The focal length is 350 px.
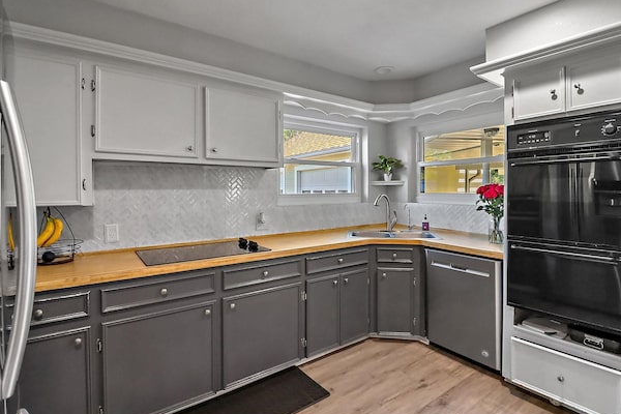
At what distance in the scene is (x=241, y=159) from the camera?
262 cm

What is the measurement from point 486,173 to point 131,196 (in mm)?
3055

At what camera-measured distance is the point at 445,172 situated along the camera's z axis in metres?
3.63

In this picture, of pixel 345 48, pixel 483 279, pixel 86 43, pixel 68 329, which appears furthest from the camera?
pixel 345 48

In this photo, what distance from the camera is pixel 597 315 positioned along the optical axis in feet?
6.26

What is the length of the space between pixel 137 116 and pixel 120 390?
1583mm

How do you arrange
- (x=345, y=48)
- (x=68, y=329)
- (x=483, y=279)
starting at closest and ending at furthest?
(x=68, y=329) → (x=483, y=279) → (x=345, y=48)

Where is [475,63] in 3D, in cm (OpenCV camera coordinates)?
(147, -128, 307)

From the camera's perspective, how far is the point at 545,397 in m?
2.19

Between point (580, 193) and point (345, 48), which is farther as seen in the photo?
point (345, 48)

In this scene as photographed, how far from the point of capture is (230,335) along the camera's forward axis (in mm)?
2197

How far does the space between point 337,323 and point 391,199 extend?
5.78 feet

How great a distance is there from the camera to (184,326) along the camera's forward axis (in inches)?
79.9

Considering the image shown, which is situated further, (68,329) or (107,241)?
(107,241)

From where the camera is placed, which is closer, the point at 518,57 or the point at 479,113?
the point at 518,57

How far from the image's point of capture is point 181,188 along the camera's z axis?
8.70ft

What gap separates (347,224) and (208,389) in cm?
213

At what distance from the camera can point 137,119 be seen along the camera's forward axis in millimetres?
2184

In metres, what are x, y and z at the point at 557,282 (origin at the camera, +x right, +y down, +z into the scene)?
(1.49, 0.45, 2.06)

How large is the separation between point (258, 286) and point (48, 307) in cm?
112

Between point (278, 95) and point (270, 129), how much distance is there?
323mm

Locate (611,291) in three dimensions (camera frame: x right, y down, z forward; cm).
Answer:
(164, 46, 185)

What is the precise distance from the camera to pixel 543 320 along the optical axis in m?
2.29
